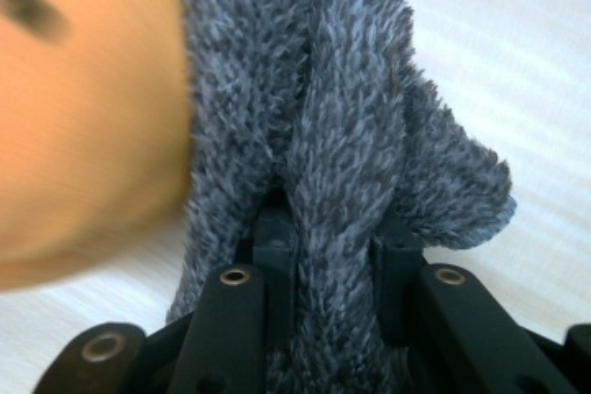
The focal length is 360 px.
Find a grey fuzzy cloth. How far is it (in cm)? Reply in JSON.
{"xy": [322, 115], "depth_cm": 7.8}
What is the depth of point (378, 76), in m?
0.078
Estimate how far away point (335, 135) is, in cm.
7.8
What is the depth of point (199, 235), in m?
0.087
